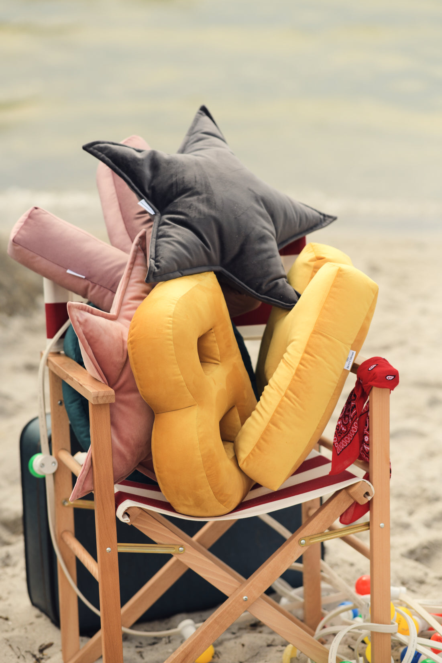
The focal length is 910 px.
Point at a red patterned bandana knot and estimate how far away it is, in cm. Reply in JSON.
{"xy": [359, 423], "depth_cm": 143.2}
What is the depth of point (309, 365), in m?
1.417
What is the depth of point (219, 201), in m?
1.497
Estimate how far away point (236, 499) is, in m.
1.430
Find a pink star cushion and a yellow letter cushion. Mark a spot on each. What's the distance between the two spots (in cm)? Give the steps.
Pink star cushion: pixel (117, 370), depth ~ 139.2 cm
Yellow letter cushion: pixel (191, 393), depth ~ 137.9 cm
Offset in the image plane ~ 11.9 cm
Depth offset = 139.2 - 137.9 = 1.3 cm
Total distance = sqrt(offset in the image plane**2 + depth offset**2) = sqrt(11.9**2 + 1.3**2) = 12.0 cm
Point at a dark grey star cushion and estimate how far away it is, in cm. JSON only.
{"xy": [212, 211], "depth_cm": 148.6}
